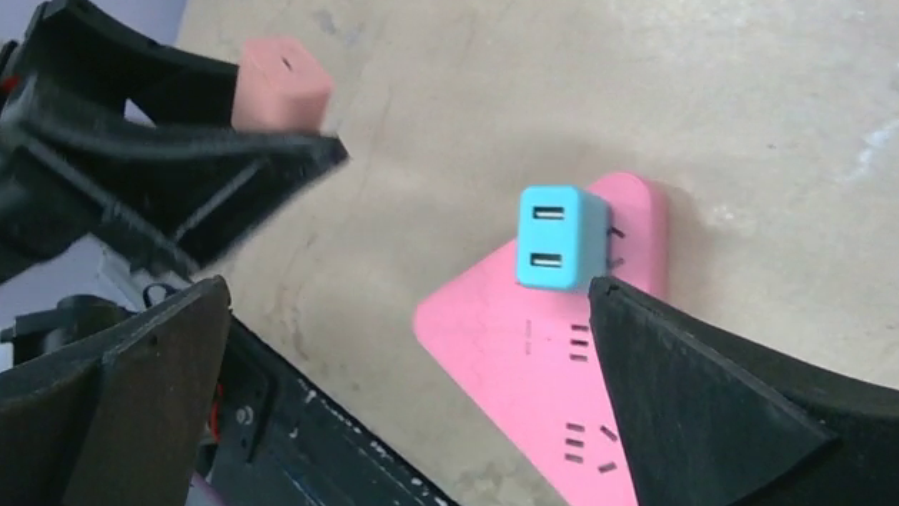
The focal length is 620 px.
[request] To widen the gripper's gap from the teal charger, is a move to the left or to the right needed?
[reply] left
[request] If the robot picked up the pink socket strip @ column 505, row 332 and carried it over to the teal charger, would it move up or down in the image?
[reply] up
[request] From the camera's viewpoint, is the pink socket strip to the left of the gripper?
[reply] No
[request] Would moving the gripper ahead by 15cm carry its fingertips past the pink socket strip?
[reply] Yes
